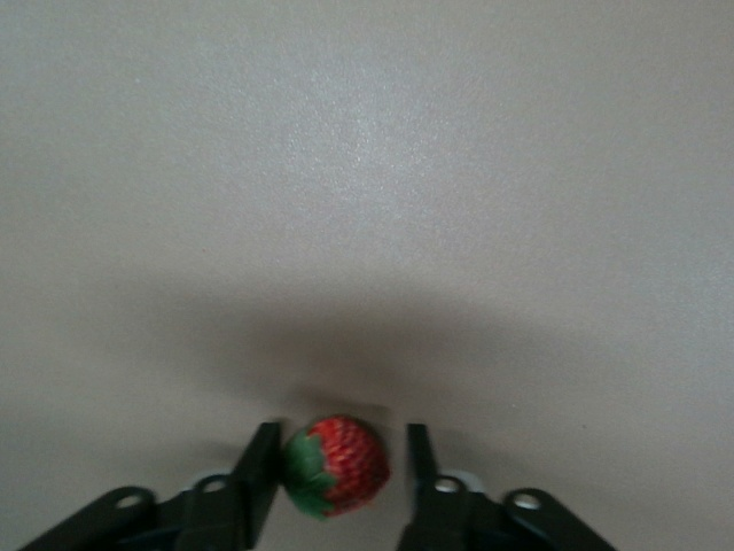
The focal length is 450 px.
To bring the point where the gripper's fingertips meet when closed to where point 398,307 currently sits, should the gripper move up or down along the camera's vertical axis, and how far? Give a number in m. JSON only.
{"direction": "up", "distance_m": 0.053}

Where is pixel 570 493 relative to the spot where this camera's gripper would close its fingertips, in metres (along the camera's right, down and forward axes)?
(0.085, 0.018, 0.001)

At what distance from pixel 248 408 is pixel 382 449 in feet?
0.168

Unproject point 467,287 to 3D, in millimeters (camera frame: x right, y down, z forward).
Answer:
(34, 3, 158)

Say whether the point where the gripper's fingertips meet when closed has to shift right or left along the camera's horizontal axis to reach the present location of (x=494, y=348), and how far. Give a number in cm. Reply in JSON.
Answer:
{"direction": "right", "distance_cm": 5.5}

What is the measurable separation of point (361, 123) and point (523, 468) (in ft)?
0.454

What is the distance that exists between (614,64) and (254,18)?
0.124 metres

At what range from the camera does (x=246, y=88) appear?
0.151m

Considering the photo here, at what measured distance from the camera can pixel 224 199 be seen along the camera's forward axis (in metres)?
0.154

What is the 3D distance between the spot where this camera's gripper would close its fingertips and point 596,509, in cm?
9.9

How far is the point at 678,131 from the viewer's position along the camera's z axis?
15.5 cm

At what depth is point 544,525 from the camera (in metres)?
0.099

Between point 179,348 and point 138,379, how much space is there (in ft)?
0.063

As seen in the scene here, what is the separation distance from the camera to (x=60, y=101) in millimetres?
150

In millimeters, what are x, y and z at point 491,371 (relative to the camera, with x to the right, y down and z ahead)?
(44, 33, 161)

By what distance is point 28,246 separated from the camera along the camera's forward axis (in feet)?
0.506

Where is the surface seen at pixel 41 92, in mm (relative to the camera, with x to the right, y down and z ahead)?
(-112, -64, 150)

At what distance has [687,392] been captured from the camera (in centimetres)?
16.3

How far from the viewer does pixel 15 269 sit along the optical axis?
15.5 cm

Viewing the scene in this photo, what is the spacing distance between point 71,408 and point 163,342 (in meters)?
0.042

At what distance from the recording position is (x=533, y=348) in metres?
0.161
